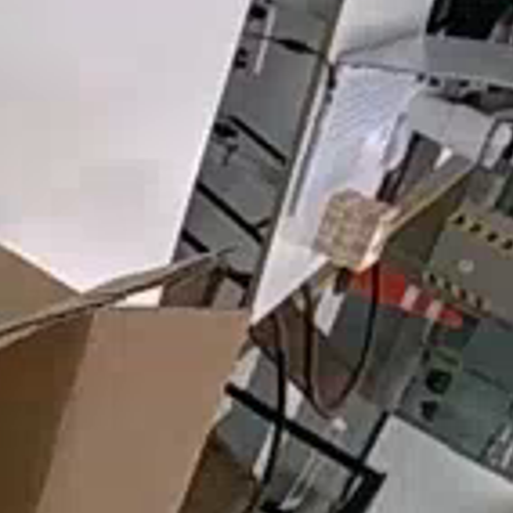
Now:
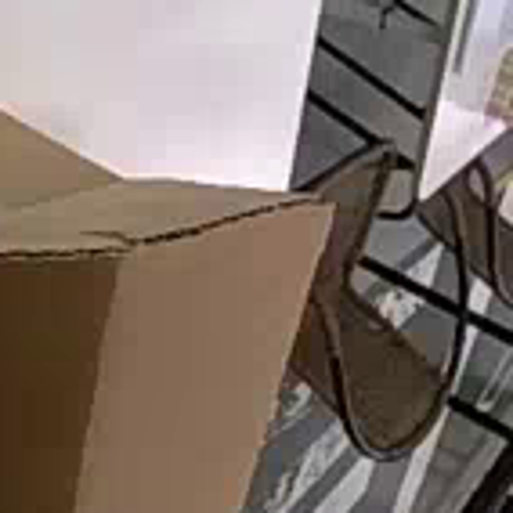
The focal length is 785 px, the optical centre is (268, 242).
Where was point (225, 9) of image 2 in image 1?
[116, 200]
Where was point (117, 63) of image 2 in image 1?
[24, 249]
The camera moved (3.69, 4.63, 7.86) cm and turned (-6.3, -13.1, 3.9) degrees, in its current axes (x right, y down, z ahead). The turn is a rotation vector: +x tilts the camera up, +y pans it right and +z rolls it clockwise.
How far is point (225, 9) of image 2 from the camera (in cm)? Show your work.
Match in image 1: (116, 200)
Lens distortion: small
Corrected for the turn = (116, 200) rotated by (6.3, 13.1, -3.9) degrees = (291, 118)
Shift in y = 118 − 9 = 109 px
Pixels from centre = 118 − 242 = -124 px
Depth = (focal length × move down − pixels from centre × move ahead) / shift = (785 × 4.63 − (-124) × 7.86) / 109 = (3634.55 − (-974.64)) / 109 = 4609.19 / 109 = 42.3 cm
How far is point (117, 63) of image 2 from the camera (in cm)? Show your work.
Match in image 1: (24, 249)
Lens distortion: small
Corrected for the turn = (24, 249) rotated by (6.3, 13.1, -3.9) degrees = (208, 174)
Shift in y = 174 − 63 = 111 px
Pixels from centre = 174 − 242 = -68 px
Depth = (focal length × move down − pixels from centre × move ahead) / shift = (785 × 4.63 − (-68) × 7.86) / 111 = (3634.55 − (-534.48)) / 111 = 4169.03 / 111 = 37.6 cm
